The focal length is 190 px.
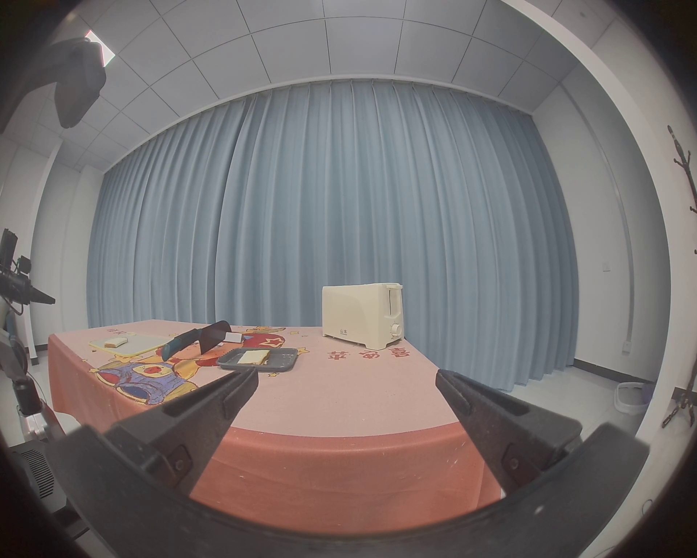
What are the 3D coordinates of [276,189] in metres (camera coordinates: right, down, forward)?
(-0.514, -0.647, 1.247)

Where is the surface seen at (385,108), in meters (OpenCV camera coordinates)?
(0.327, -1.473, 1.282)

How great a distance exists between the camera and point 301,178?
1.239m

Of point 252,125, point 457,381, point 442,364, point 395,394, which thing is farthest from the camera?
point 252,125

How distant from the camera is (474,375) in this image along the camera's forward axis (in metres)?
1.154

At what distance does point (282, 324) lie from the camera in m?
1.212

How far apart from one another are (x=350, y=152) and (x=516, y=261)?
4.928 feet

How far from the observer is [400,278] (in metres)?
1.211

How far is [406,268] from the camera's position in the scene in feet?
3.974

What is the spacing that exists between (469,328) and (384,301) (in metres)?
1.083

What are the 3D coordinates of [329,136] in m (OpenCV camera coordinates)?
(-0.141, -1.110, 1.257)

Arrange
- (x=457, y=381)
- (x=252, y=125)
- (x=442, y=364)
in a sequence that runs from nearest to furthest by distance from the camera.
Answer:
(x=457, y=381) < (x=442, y=364) < (x=252, y=125)

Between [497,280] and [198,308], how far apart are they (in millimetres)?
2248

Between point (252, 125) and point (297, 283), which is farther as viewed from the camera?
point (252, 125)

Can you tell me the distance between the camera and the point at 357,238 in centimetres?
119.3

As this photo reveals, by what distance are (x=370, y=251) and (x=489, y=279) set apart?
2.947 feet

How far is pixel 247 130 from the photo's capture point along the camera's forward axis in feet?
4.221

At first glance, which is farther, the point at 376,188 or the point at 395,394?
the point at 376,188

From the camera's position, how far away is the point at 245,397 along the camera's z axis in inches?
3.21

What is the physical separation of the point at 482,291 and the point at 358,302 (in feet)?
3.821

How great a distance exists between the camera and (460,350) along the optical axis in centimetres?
116.9

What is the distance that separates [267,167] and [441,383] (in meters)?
1.661

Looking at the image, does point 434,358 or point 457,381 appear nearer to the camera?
point 457,381
